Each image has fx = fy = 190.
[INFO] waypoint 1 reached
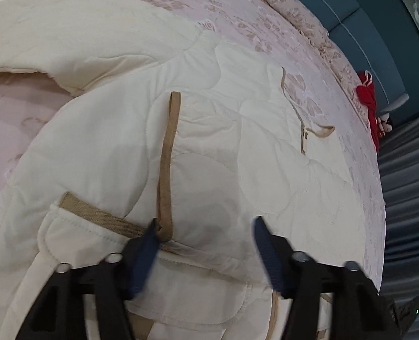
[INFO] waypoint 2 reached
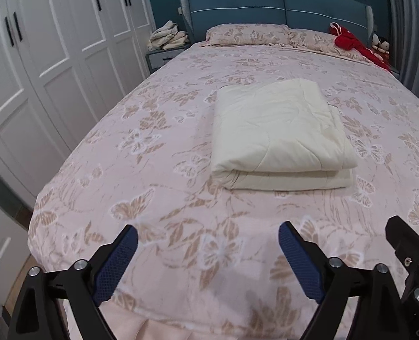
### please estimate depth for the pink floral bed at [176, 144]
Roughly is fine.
44 centimetres

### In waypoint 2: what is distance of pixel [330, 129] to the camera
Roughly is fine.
25 centimetres

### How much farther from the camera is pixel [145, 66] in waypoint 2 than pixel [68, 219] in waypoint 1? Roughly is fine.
158 centimetres

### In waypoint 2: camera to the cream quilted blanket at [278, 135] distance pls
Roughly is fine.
26 centimetres

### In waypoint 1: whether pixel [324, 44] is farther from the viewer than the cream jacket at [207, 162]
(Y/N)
Y

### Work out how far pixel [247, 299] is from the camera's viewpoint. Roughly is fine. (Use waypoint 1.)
13 centimetres

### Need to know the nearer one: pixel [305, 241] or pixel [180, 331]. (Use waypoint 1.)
pixel [180, 331]

